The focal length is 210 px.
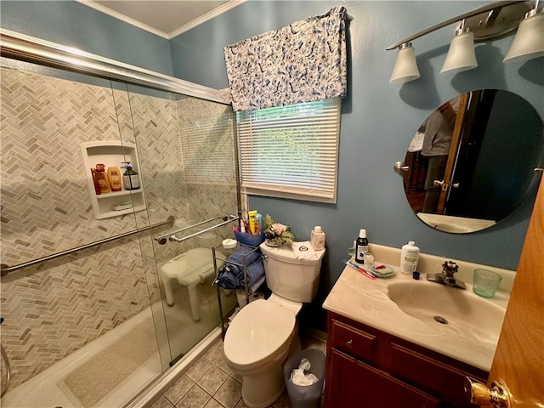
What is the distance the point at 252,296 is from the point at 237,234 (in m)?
0.50

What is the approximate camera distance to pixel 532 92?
0.87m

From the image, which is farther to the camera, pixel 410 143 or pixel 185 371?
pixel 185 371

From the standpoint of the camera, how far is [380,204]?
4.16ft

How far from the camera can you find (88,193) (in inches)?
61.9

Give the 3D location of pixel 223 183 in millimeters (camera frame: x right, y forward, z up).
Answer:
(-416, 1827, 180)

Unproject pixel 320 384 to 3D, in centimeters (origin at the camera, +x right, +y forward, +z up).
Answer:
(27, 115, -98)

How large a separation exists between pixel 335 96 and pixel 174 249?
1480mm

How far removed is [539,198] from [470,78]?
2.88ft

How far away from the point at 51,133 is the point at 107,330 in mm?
1546

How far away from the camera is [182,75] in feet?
6.43

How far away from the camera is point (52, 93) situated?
1.37 meters

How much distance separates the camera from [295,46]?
1276 millimetres

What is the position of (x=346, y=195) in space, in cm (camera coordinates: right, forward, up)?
(48, 136, 5)

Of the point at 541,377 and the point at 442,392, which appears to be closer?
the point at 541,377

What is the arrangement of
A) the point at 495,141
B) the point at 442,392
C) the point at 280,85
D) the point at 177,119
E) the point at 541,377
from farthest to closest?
the point at 177,119 > the point at 280,85 > the point at 495,141 > the point at 442,392 > the point at 541,377

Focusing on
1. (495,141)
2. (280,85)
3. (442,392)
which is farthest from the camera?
(280,85)

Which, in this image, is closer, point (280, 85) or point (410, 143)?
point (410, 143)

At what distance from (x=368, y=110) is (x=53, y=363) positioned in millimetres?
2666

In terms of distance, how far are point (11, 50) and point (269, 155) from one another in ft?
4.13

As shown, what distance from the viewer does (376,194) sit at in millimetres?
1268

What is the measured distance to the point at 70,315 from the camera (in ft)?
5.02

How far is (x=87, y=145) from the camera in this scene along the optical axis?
1.54 m
